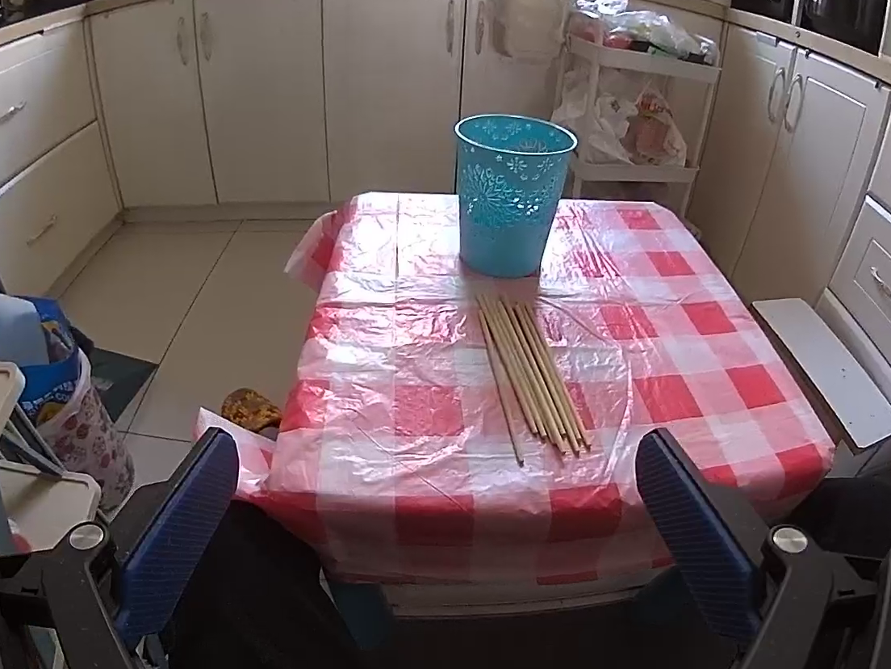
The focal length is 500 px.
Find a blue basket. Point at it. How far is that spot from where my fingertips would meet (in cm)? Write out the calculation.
Where the fingertips would meet: pixel (431, 422), depth ≈ 13.1 cm
Blue basket: pixel (510, 160), depth ≈ 47.3 cm
Forward = object depth − fingertip depth = 47.3 − 13.1 = 34.2 cm
Right of the fingertips ≈ 7.7 cm
Down from the fingertips ≈ -16.5 cm
Distance = √(forward² + right² + down²) = √(34.2² + 7.7² + (-16.5)²) = 38.7 cm
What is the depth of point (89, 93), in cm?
116.3
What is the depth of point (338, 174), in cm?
141.8
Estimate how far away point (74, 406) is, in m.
0.58
